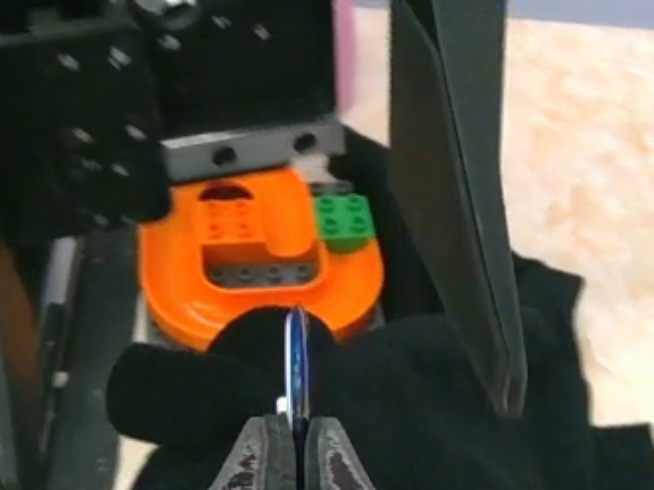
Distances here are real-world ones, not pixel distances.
how far is it pixel (601, 115) to pixel (78, 83)
Tell me briefly.
Straight line: 0.505 m.
Pixel (340, 182) farther than pixel (190, 174) by? Tell me briefly.
Depth difference is 0.306 m.
Estimate the distance between the camera and pixel (591, 58). Tell me briefly.
Its depth is about 0.662 m.
Estimate, in the real 3D scene, the distance from pixel (245, 457) to pixel (591, 58). Tell me briefly.
~0.608 m
Which is farther out, pixel (245, 457) or pixel (530, 121)? Tell me briefly.
pixel (530, 121)
